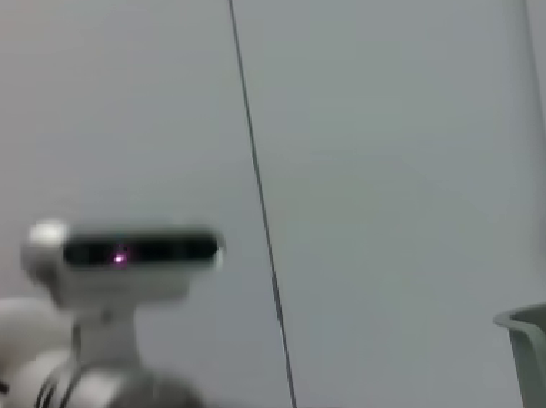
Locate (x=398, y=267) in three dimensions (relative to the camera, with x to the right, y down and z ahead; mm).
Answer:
(130, 66, 892)

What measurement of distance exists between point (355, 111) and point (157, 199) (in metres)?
0.22

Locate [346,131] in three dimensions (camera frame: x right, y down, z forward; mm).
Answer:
(76, -74, 887)

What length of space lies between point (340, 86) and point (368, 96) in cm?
3.0

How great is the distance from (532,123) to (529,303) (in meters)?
0.19

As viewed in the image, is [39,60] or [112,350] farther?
[39,60]

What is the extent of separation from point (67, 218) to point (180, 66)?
190 mm

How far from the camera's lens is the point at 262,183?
0.89 m

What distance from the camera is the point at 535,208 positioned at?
35.24 inches

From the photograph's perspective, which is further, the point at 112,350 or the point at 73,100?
the point at 73,100

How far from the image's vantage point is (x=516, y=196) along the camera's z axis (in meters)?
0.89

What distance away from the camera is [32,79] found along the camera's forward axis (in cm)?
87.1

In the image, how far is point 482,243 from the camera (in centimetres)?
89.4

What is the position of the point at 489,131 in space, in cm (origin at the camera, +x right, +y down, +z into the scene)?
(22.5, -7.5, 89.2)

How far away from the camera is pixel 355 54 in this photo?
88.5 centimetres

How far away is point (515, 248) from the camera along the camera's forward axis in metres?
0.90

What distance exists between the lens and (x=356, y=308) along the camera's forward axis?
891 mm

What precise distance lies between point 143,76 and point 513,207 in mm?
403

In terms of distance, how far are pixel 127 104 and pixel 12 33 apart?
0.13 meters

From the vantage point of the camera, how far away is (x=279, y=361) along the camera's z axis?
889 mm
